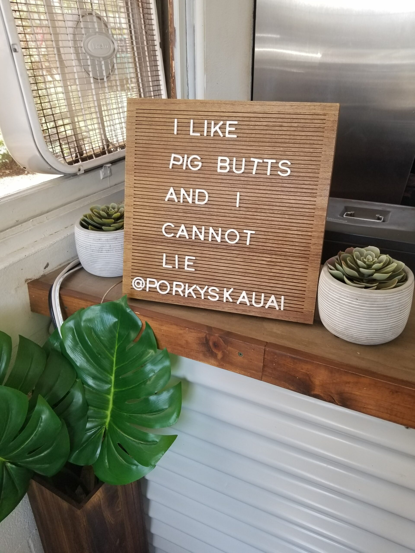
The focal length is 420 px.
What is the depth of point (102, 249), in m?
0.826
